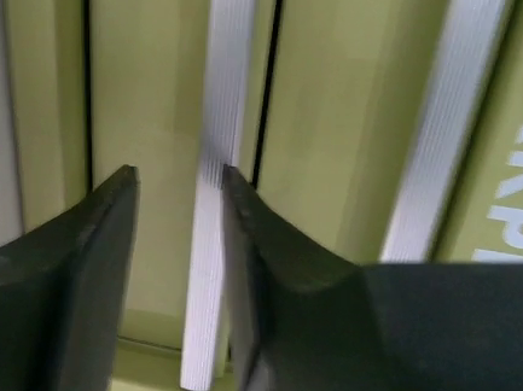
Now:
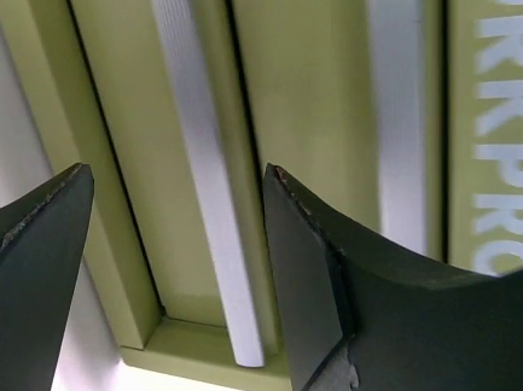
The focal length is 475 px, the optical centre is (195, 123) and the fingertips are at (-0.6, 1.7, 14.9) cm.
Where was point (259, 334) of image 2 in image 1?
[213, 356]
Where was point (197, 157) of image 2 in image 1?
[205, 170]
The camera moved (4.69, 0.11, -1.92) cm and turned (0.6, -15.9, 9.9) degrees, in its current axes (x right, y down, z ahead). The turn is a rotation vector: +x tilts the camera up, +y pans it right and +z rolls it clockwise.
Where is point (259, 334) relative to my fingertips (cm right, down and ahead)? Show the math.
Match in image 1: (213, 356)
Lens distortion: small
Without the rotation = (213, 356) rotated by (-0.6, 15.9, -9.9) degrees = (394, 358)
Disparity in x = 394 - 259 = 135 px
Pixels from centre = 394 - 195 = 199 px
Depth = (focal length * move right - pixels from centre * move ahead) / disparity = (475 * 4.69 - 199 * (-1.92)) / 135 = (2227.75 - (-382.08)) / 135 = 2609.83 / 135 = 19.3 cm
Right of the camera = (x - centre x) * depth / focal length = (259 - 195) * 19.3 / 475 = 2.6 cm
Down from the camera = (y - centre y) * depth / focal length = (334 - 123) * 19.3 / 475 = 8.6 cm
From the fingertips = (right, down, depth) - fingertips = (2.6, 8.6, 19.3) - (-0.6, 1.7, 14.9) = (3.2, 6.9, 4.4) cm
If I closed now, would that point be between the fingertips? no
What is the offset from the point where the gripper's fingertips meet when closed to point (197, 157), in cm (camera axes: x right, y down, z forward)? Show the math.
Match in image 1: (205, 170)
Lens distortion: small
Without the rotation = (205, 170) rotated by (-0.6, 15.9, -9.9) degrees = (350, 163)
Disparity in x = 350 - 197 = 153 px
Pixels from centre = 350 - 195 = 155 px
Depth = (focal length * move right - pixels from centre * move ahead) / disparity = (475 * 4.69 - 155 * (-1.92)) / 153 = (2227.75 - (-297.6)) / 153 = 2525.35 / 153 = 16.5 cm
Right of the camera = (x - centre x) * depth / focal length = (197 - 195) * 16.5 / 475 = 0.1 cm
Down from the camera = (y - centre y) * depth / focal length = (157 - 123) * 16.5 / 475 = 1.2 cm
From the fingertips = (right, down, depth) - fingertips = (0.1, 1.2, 16.5) - (-0.6, 1.7, 14.9) = (0.7, -0.5, 1.6) cm
If I closed now, would that point be between the fingertips? maybe
